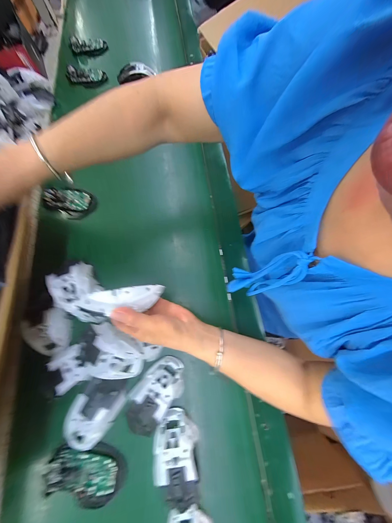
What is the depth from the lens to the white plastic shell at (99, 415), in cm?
28.4
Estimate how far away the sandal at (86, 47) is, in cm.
59.5
